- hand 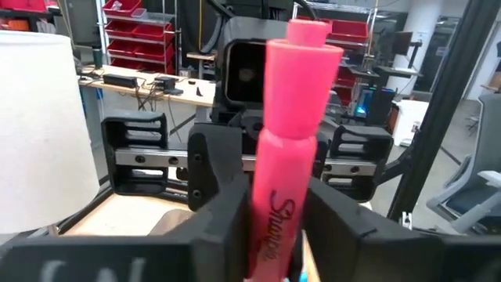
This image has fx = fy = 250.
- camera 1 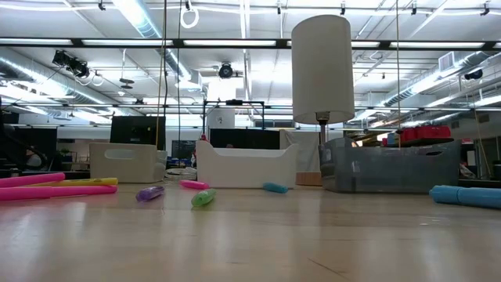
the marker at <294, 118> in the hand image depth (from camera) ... 7 centimeters
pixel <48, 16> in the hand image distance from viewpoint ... 231 centimeters
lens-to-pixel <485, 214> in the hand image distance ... 127 centimeters
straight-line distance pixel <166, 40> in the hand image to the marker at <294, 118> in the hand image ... 482 centimeters
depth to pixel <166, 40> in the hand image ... 431 centimeters
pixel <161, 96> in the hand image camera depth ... 190 centimeters
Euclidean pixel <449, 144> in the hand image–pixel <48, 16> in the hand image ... 509 centimeters
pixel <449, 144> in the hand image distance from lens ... 367 centimeters
